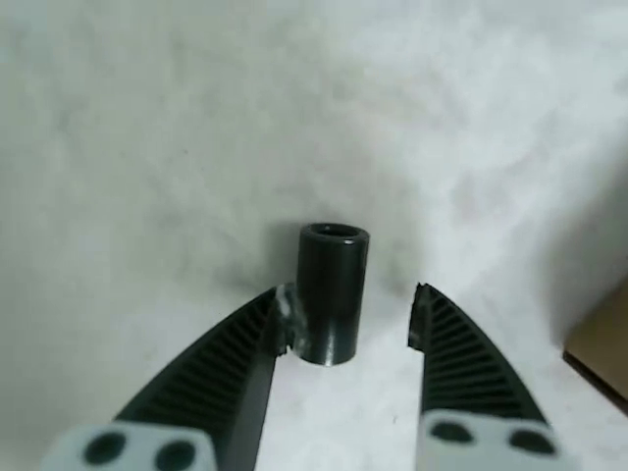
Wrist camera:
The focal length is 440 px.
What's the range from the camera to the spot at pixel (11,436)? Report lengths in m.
0.133

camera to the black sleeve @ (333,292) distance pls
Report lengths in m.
0.113

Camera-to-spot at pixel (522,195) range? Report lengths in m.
0.126

